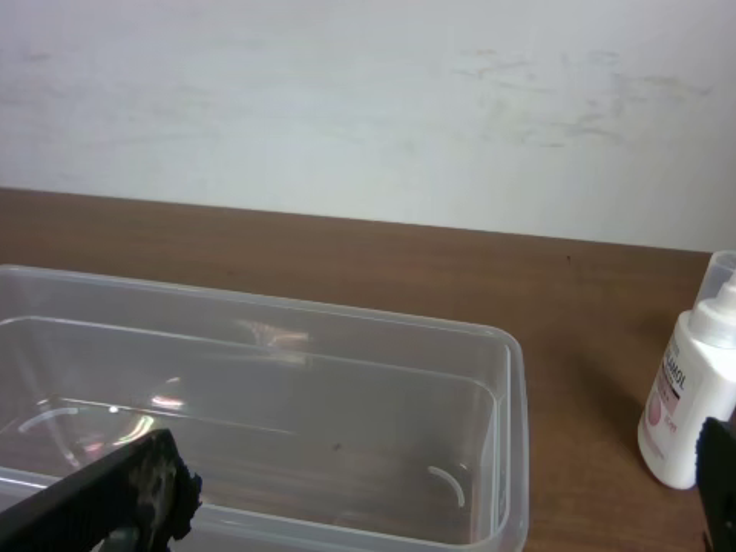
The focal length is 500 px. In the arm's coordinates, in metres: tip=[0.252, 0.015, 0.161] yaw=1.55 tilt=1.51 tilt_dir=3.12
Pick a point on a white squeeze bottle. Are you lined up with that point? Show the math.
White squeeze bottle: pixel (704, 370)
Spot straight below the gripper: below the picture
Gap right in the picture: about 0.155 m
Gap up in the picture: about 0.140 m
Picture right, in the arm's axes = (cos(yaw), sin(yaw)) = (cos(1.55), sin(1.55)) = (0.021, 1.000)
Picture up, in the arm's axes = (-sin(yaw), cos(yaw)) = (-1.000, 0.021)
Move = gap right * picture right + gap up * picture up = 0.155 * (0.021, 1.000) + 0.140 * (-1.000, 0.021) = (-0.137, 0.158) m
Goal = tip + move = (0.252, 0.015) + (-0.137, 0.158) = (0.115, 0.173) m
Length of the move = sqrt((-0.137)^2 + 0.158^2) = 0.209 m
Lined up (within 0.02 m)? 0.209 >= 0.02, so no
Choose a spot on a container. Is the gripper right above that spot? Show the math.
Container: pixel (339, 411)
Spot straight below the gripper: below the picture
Gap right in the picture: about -0.041 m
Gap up in the picture: about 0.161 m
Picture right, in the arm's axes = (cos(yaw), sin(yaw)) = (cos(1.55), sin(1.55)) = (0.021, 1.000)
Picture up, in the arm's axes = (-sin(yaw), cos(yaw)) = (-1.000, 0.021)
Move = gap right * picture right + gap up * picture up = -0.041 * (0.021, 1.000) + 0.161 * (-1.000, 0.021) = (-0.162, -0.038) m
Goal = tip + move = (0.252, 0.015) + (-0.162, -0.038) = (0.090, -0.023) m
Length of the move = sqrt((-0.162)^2 + (-0.038)^2) = 0.166 m
Lined up (within 0.02 m)? 0.166 >= 0.02, so no
